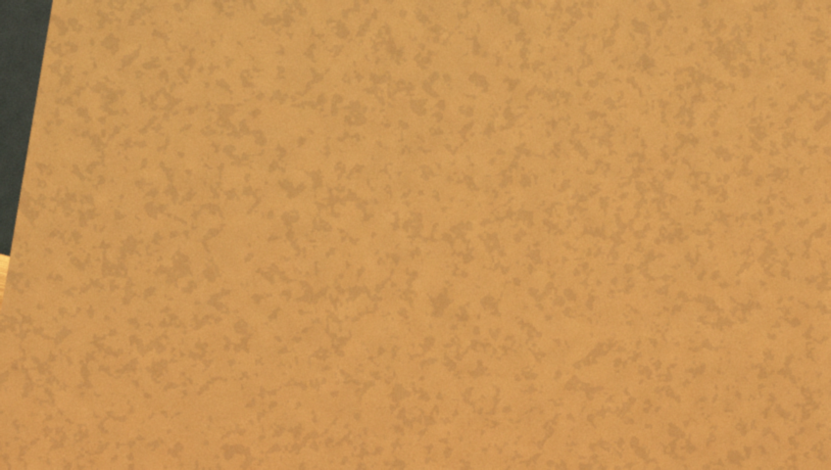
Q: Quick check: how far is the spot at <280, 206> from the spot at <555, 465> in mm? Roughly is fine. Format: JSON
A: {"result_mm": 79}
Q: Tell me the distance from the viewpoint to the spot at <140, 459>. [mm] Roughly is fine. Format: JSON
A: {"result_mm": 293}
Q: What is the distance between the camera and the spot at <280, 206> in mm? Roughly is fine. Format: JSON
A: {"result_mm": 289}
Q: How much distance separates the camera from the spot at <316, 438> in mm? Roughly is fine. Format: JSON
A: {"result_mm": 297}
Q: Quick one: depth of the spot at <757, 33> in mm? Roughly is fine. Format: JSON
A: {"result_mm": 297}
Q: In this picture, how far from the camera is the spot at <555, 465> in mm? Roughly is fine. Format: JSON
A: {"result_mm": 304}
